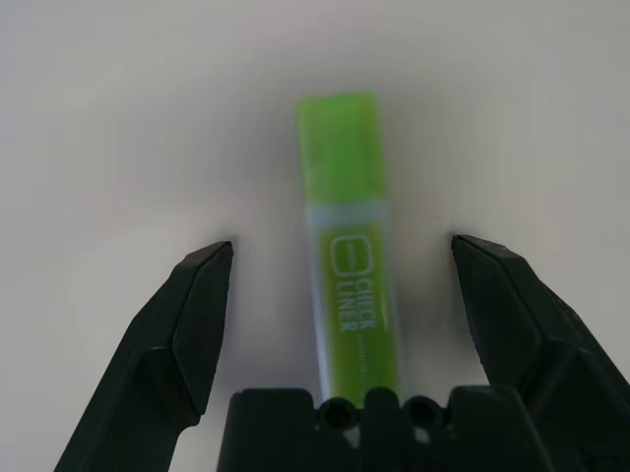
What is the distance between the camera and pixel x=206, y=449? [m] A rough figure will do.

Around 0.12 m

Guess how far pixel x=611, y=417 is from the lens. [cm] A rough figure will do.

Around 7 cm

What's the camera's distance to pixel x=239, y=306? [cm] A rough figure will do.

Around 12 cm

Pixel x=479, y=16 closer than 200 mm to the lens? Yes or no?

Yes

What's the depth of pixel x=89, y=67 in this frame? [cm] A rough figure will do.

Around 13 cm

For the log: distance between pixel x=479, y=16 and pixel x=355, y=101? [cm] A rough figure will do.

Around 5 cm

